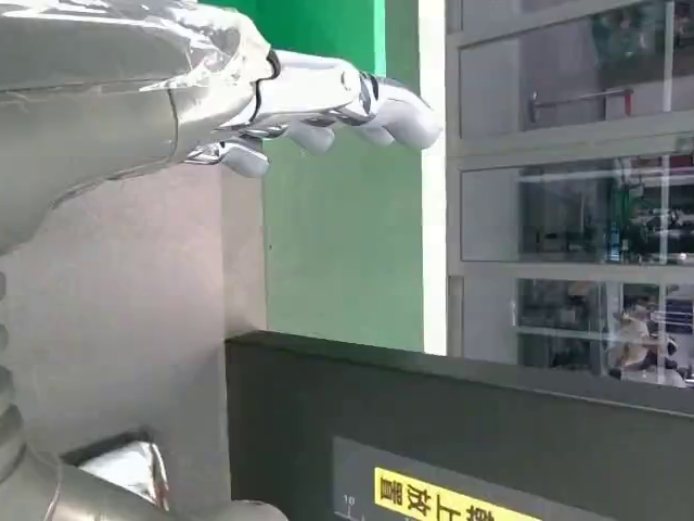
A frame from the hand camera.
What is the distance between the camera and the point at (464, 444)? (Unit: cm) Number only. 22.7
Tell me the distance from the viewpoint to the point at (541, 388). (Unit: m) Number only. 0.212
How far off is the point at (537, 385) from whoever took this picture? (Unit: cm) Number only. 21.4
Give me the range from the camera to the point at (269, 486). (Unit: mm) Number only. 296
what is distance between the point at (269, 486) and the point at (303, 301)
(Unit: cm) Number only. 15.4
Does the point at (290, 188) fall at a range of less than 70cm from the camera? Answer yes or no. yes
